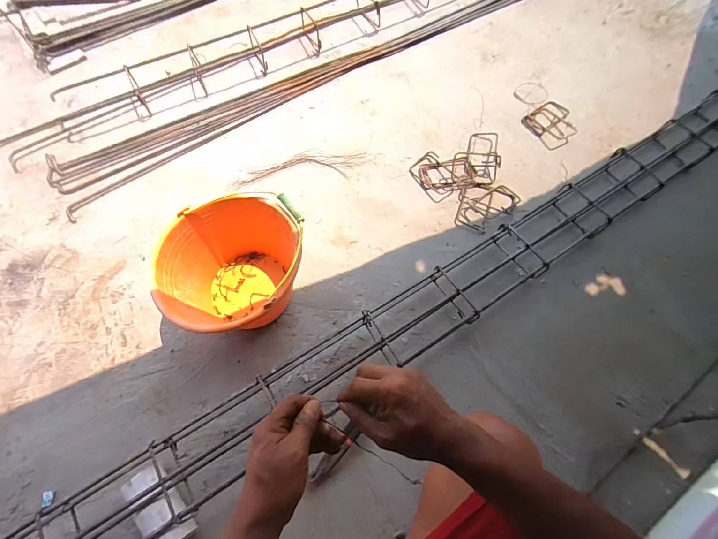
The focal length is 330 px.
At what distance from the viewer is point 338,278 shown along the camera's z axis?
2.940 ft

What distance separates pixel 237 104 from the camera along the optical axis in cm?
114.8

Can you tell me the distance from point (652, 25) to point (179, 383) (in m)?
2.25

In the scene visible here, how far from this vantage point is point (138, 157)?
40.70 inches

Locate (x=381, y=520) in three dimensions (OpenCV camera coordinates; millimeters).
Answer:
(46, 525, 679)

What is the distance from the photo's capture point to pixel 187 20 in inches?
50.71

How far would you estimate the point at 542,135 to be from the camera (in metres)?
1.15

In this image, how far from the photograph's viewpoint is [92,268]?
88.5 cm

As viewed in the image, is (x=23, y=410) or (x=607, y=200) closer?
(x=23, y=410)

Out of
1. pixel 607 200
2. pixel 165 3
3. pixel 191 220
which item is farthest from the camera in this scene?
pixel 165 3

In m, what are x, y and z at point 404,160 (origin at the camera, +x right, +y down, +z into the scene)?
(0.144, -0.346, 1.068)

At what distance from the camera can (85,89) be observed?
1.15 metres

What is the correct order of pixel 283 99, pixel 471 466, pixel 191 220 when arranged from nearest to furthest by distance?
pixel 471 466
pixel 191 220
pixel 283 99

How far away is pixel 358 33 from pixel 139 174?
97.4 centimetres

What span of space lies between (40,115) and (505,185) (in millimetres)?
1550

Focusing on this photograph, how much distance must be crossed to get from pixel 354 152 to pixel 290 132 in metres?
0.23

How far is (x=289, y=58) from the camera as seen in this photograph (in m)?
1.24

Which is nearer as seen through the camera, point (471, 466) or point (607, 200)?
point (471, 466)

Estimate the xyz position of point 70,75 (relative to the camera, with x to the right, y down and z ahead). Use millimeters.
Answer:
(-1063, -712, 1199)

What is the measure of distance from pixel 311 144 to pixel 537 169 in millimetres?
711

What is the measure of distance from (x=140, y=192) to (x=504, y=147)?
1.14 metres

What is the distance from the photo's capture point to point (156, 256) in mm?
659

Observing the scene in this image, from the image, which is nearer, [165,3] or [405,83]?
[405,83]
